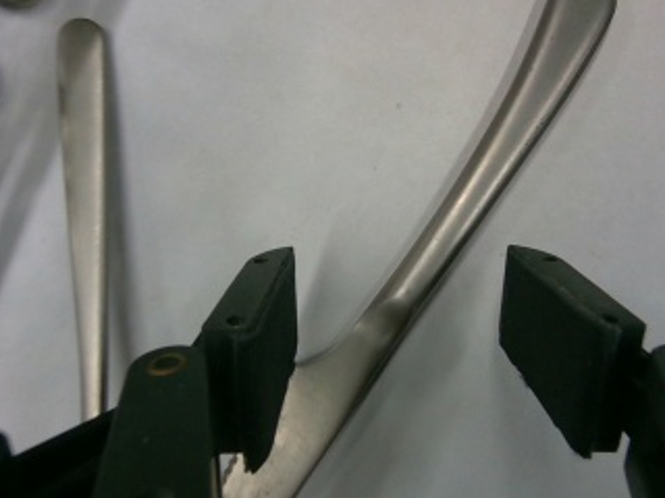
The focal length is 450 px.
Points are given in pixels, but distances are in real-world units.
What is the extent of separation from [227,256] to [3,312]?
0.064 meters

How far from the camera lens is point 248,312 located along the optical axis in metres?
0.074

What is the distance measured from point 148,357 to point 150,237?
0.065 meters

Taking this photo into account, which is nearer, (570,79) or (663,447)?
(663,447)

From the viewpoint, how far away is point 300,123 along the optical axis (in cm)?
12.6

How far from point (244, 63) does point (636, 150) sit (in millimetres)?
112

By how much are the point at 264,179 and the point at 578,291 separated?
0.274 ft

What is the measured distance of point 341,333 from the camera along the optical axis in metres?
0.120

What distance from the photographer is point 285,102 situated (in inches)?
4.98

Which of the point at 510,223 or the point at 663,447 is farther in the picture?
the point at 510,223

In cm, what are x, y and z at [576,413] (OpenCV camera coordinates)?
(4.0, 2.7, 7.1)

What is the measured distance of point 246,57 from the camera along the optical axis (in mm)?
129

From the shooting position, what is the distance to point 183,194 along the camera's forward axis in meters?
0.127

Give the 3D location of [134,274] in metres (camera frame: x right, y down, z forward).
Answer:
(-0.054, 0.007, 0.126)

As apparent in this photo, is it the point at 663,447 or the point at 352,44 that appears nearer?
the point at 663,447

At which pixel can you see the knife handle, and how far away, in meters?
[462,196], 0.120 meters

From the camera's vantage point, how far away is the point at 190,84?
12.9cm

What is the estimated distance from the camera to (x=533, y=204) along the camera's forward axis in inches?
4.66
